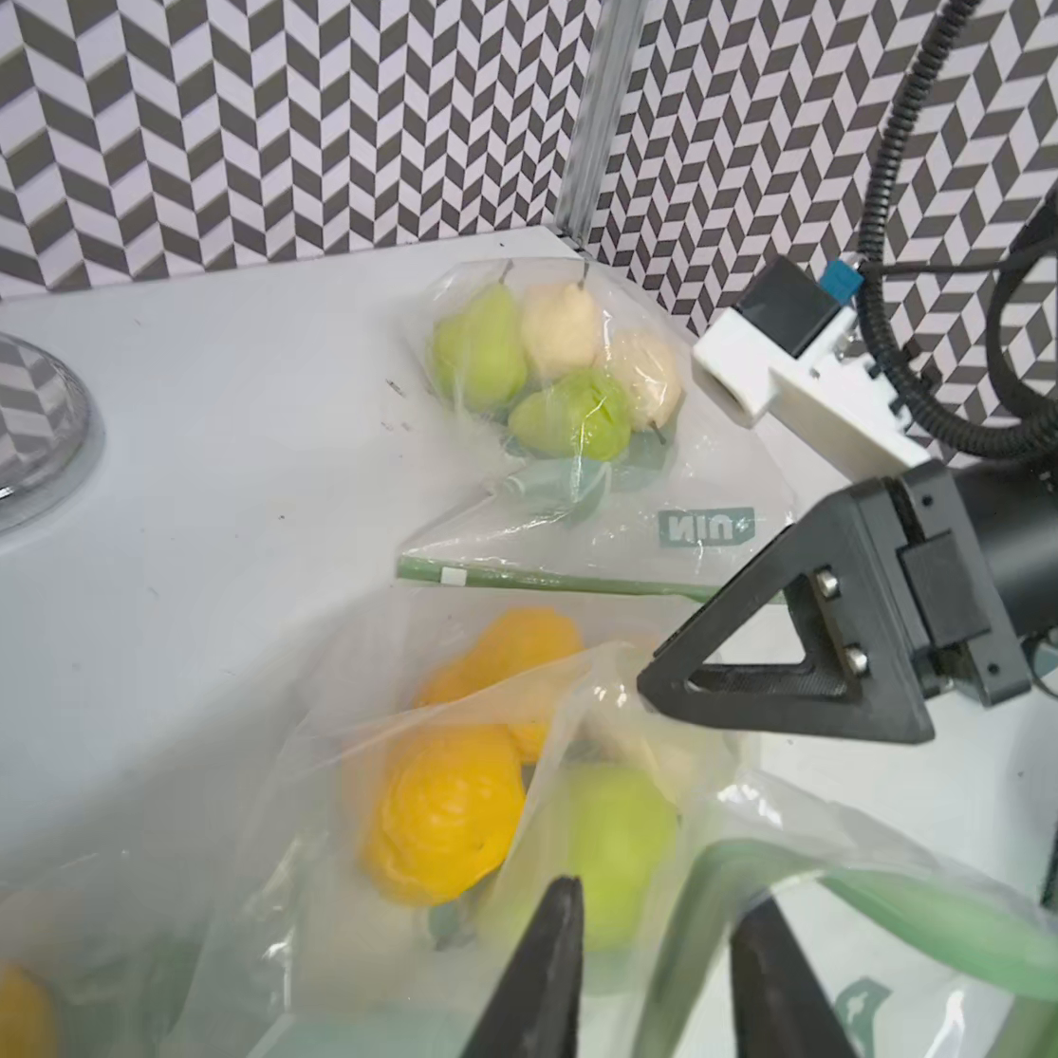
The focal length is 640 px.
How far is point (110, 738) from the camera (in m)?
0.280
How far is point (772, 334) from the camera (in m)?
0.205
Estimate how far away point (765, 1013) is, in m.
0.066
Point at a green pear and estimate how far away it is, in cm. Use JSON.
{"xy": [477, 348], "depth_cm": 44.0}
